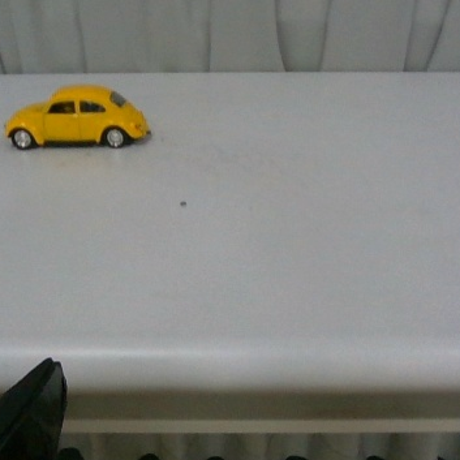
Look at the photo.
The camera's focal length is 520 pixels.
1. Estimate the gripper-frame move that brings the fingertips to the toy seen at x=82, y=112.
12.1 centimetres left; 5.7 centimetres down; 37.8 centimetres forward
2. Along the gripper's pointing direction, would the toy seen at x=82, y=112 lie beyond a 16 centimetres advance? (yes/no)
Yes
